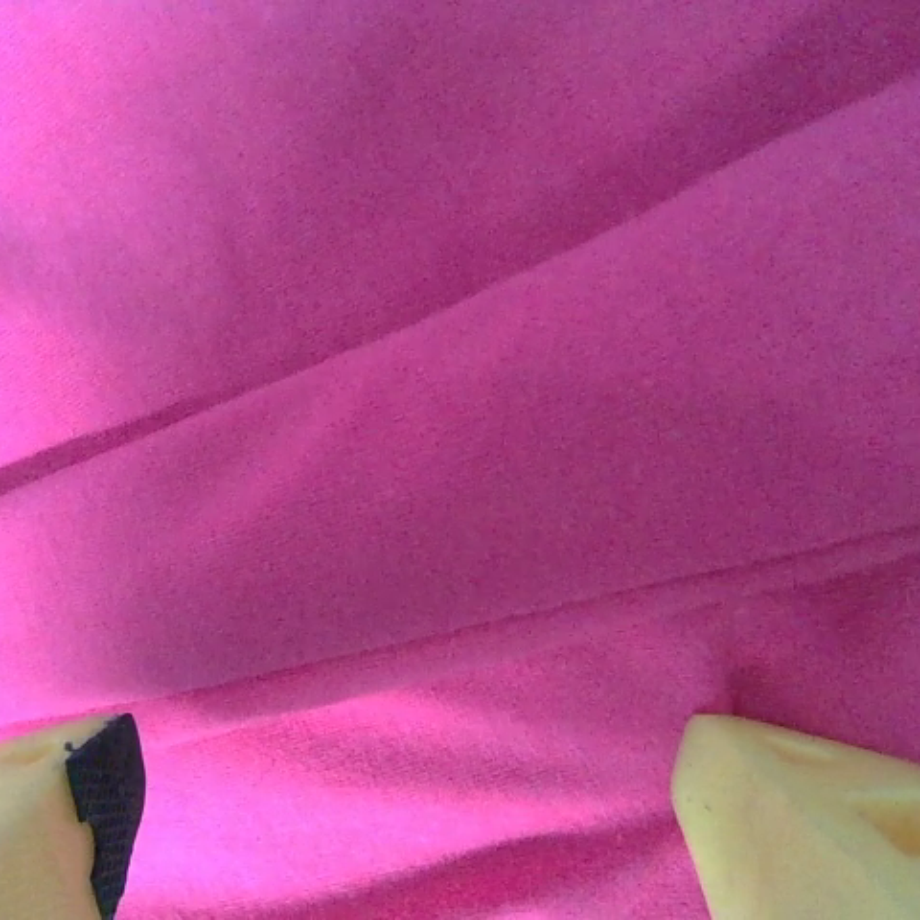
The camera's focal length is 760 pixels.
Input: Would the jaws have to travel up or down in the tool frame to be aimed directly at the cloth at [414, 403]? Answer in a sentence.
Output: In the gripper frame, the vertical direction toward the cloth at [414, 403] is up.
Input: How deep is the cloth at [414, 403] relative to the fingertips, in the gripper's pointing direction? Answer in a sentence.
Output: The approach depth from the fingertips to the cloth at [414, 403] is about 0.016 meters.
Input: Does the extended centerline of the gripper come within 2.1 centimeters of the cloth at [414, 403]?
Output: nope
